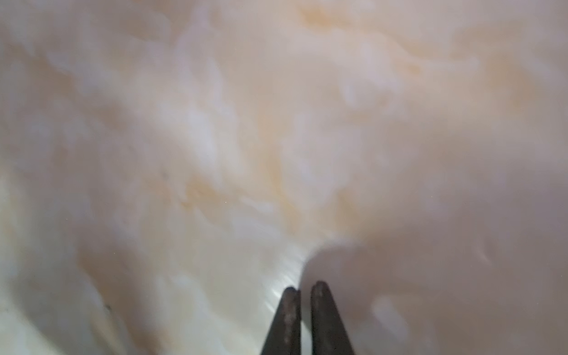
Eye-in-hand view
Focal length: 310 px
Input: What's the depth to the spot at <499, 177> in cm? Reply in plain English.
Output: Its depth is about 7.3 centimeters.
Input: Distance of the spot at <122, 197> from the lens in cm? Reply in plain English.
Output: Roughly 12.0 centimeters.
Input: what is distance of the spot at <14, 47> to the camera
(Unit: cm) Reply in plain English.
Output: Its depth is about 13.5 centimeters.
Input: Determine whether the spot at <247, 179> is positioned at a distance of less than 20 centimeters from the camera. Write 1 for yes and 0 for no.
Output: 1
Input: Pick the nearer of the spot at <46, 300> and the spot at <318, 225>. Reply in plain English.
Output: I'd say the spot at <318, 225>.
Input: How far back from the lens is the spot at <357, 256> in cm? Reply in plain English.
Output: Roughly 8.9 centimeters from the viewpoint.
